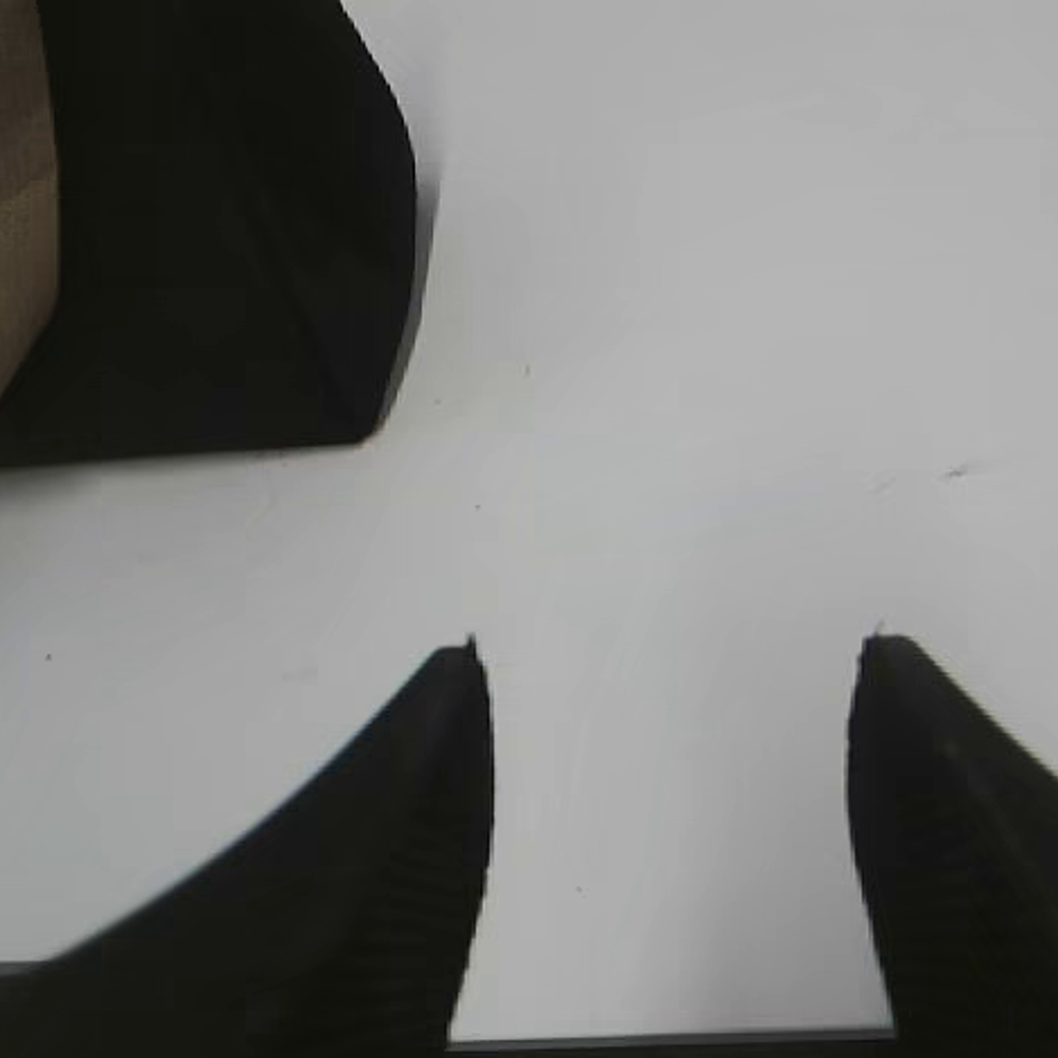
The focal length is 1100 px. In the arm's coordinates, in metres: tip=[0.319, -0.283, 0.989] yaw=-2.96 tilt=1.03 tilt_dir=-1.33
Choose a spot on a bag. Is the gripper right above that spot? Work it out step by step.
Bag: at (235, 168)
Where the gripper would land: (733, 1045)
Error right in the picture: about -0.136 m
Error up in the picture: about 0.224 m
Picture right, in the arm's axes = (cos(yaw), sin(yaw)) = (cos(-2.96), sin(-2.96)) = (-0.984, -0.181)
Picture up, in the arm's axes = (-sin(yaw), cos(yaw)) = (0.181, -0.984)
Move = error right * picture right + error up * picture up = -0.136 * (-0.984, -0.181) + 0.224 * (0.181, -0.984) = (0.174, -0.196) m
Goal = tip + move = (0.319, -0.283) + (0.174, -0.196) = (0.493, -0.479) m
Length of the move = sqrt(0.174^2 + (-0.196)^2) = 0.262 m
Lined up (within 0.02 m)? 0.262 >= 0.02, so no
